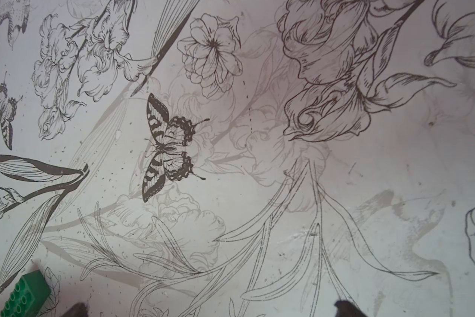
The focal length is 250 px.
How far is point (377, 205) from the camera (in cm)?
15.7
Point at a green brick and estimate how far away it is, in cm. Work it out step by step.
Pixel: (31, 291)
Endpoints: (11, 292), (39, 309)
Span in pixels = sqrt((39 - 11)^2 + (309 - 292)^2) = 33 px
Real span: about 3.6 cm
Distance = focal length * real span / span in pixels = 250 * 3.6 / 33 = 27.3 cm
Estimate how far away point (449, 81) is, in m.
0.141
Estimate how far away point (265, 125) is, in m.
0.186
